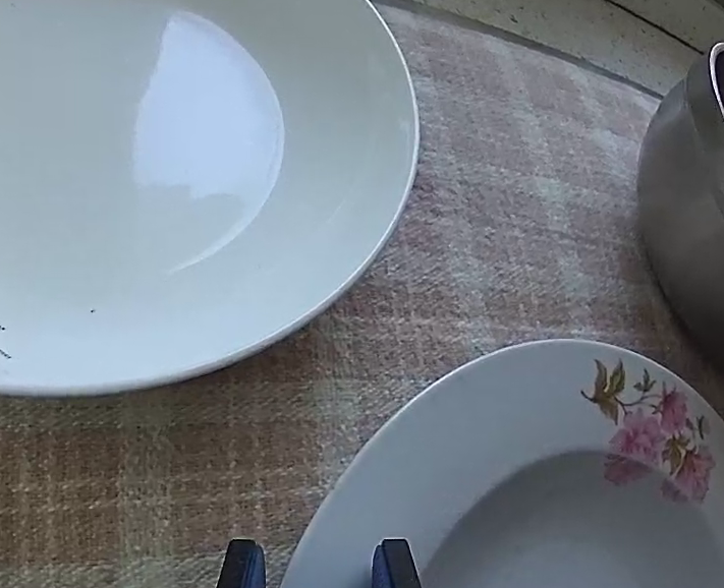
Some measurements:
Query: How distant is the surface at (x=708, y=583) from the surface at (x=521, y=191)?
Result: approx 150 mm
Query: How distant is the surface at (x=683, y=466) from the checked cloth near (x=5, y=473)?
Result: approx 190 mm
Query: How distant is the surface at (x=614, y=89) from the surface at (x=454, y=357)?
Result: approx 199 mm
Query: How distant is the surface at (x=41, y=13) from the surface at (x=179, y=467)?
Result: approx 149 mm
